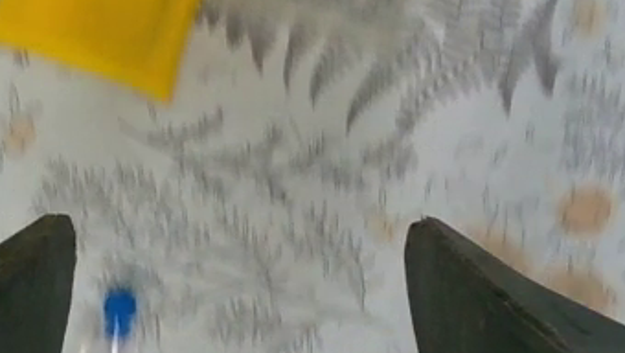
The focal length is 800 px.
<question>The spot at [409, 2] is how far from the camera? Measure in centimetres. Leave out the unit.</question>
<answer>33.2</answer>
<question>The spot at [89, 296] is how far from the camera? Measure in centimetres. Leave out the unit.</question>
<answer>32.0</answer>
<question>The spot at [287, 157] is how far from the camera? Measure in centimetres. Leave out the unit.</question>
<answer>32.8</answer>
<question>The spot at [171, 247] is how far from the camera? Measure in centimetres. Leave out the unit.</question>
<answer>32.3</answer>
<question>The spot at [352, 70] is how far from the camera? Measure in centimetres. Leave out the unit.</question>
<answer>33.0</answer>
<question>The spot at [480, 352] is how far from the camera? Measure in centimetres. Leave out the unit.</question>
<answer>10.6</answer>
